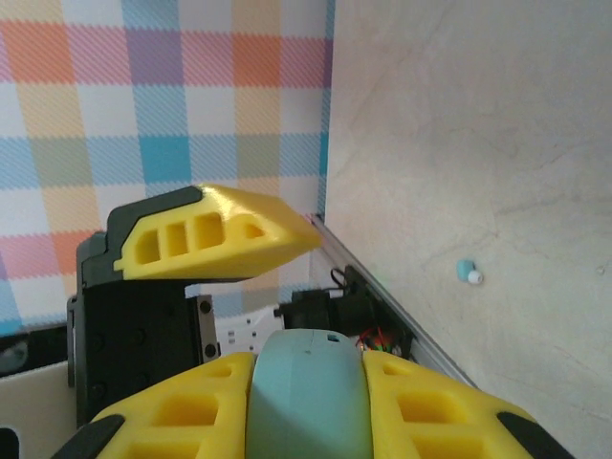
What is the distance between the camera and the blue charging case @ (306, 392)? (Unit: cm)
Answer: 7cm.
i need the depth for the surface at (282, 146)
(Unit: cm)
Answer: 76cm.
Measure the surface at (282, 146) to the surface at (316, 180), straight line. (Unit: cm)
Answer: 10cm.
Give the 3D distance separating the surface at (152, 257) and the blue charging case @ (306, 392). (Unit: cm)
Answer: 7cm.
